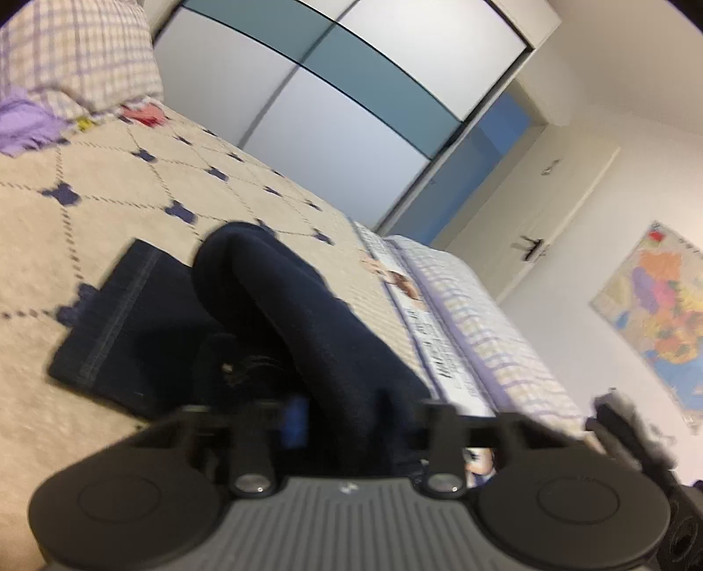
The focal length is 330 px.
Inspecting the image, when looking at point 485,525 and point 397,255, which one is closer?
point 485,525

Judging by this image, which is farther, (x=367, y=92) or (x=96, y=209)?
(x=367, y=92)

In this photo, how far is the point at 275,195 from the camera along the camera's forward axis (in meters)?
0.832

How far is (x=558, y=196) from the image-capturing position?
1773mm

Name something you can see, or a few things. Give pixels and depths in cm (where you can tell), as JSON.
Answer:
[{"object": "wall map", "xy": [659, 316]}, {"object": "beige quilted bedspread", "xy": [110, 184], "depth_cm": 36.1}]

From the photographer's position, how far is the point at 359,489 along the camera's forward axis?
6.1 centimetres

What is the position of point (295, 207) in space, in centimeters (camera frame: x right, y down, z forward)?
(-14.6, -28.3, 86.7)

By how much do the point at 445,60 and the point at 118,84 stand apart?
1.507 meters

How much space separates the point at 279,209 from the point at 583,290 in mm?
1719

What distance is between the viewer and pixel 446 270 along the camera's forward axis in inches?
45.14

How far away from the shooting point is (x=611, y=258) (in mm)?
1435

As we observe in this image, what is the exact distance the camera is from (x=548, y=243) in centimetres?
175.8

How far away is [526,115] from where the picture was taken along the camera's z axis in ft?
7.038

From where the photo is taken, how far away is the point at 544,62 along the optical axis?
161.5 centimetres

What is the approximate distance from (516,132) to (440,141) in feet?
4.497

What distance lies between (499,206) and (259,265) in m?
2.481

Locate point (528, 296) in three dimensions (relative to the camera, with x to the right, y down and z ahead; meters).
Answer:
(1.123, -0.084, 1.839)

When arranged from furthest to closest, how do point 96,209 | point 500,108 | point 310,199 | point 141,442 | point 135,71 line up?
point 500,108 → point 310,199 → point 135,71 → point 96,209 → point 141,442
